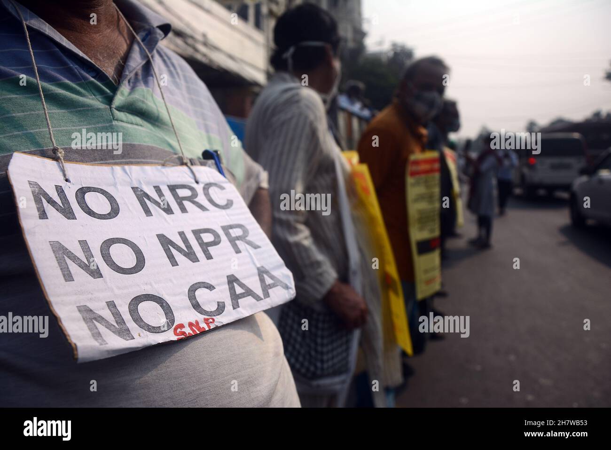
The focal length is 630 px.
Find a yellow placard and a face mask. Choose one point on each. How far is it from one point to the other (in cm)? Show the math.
Yellow placard: pixel (384, 257), depth ≈ 161.5 cm
Face mask: pixel (315, 44), depth ≈ 161.9 cm
Difference in the image plane ≈ 57.5 cm
Depth difference = 161.9 − 161.5 = 0.4 cm
Straight-line distance = √(difference in the image plane² + depth difference²) = √(57.5² + 0.4²) = 57.5 cm
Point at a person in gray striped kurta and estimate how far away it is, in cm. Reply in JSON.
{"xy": [309, 230], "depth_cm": 145.2}
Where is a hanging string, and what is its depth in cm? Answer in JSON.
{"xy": [163, 97], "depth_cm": 104.4}
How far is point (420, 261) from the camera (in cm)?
194.6
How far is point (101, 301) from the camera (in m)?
0.855
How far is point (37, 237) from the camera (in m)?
0.840
